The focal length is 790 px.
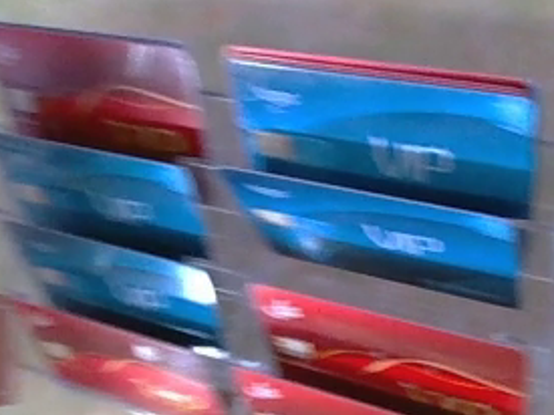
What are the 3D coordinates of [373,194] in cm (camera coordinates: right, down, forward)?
(2.6, -0.3, 20.5)

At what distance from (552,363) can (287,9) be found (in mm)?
198

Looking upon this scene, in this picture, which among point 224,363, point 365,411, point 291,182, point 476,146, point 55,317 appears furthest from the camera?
point 55,317

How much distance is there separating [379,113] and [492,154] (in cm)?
3.1

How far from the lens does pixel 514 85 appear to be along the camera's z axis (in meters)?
0.182

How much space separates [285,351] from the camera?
0.256 m

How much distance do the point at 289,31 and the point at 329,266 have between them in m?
0.142

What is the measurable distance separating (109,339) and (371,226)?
0.117 metres

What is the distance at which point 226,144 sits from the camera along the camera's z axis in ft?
0.802

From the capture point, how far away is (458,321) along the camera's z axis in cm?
24.4

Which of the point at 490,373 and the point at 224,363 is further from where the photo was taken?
the point at 224,363

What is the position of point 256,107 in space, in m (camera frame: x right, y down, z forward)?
(-0.005, -0.028, 0.224)

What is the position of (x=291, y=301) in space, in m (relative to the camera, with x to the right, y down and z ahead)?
(0.005, 0.028, 0.236)

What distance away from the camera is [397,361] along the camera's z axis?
9.07 inches

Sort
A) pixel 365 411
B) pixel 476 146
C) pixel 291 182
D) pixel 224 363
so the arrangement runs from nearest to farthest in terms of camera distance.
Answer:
pixel 476 146, pixel 291 182, pixel 365 411, pixel 224 363

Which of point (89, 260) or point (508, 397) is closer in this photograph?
point (508, 397)

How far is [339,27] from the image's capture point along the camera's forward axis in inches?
13.74

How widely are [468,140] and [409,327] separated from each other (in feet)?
0.184

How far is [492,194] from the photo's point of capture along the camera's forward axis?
201mm

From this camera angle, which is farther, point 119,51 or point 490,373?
point 119,51

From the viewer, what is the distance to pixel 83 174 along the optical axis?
264mm

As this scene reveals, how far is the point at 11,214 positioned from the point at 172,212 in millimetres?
70

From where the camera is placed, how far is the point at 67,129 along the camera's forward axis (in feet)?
0.901
